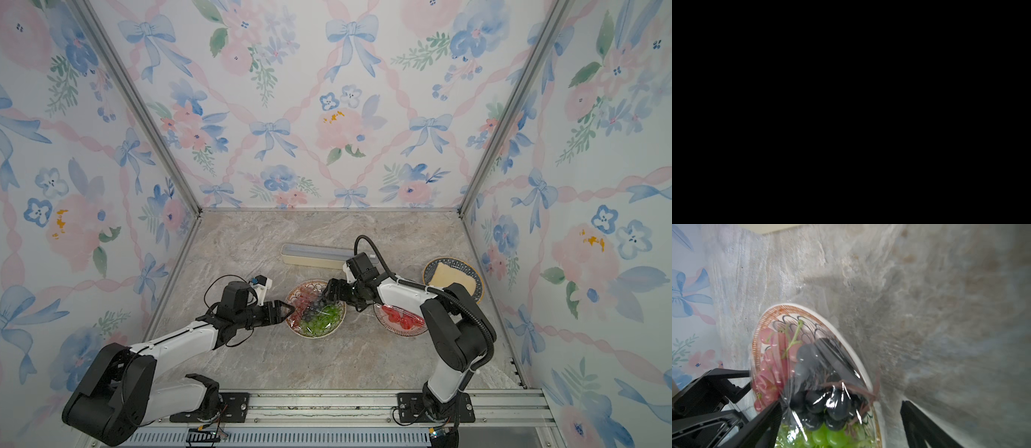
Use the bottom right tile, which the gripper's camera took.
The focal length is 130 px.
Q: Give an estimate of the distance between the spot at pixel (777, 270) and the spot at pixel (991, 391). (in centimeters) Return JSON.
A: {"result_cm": 25.6}
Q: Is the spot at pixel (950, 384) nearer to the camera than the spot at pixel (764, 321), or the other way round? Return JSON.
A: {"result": "spot at pixel (950, 384)"}
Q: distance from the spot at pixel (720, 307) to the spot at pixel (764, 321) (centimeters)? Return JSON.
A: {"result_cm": 37.3}
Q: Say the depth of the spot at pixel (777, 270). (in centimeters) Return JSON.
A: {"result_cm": 18.9}
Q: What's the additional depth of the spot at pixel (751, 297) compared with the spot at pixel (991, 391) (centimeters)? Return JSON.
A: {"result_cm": 16.7}
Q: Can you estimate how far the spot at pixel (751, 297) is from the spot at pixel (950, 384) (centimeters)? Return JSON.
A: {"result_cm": 32.0}
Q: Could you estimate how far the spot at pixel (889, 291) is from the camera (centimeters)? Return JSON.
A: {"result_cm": 10.7}
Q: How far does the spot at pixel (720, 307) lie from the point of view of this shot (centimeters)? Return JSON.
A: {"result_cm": 38.1}
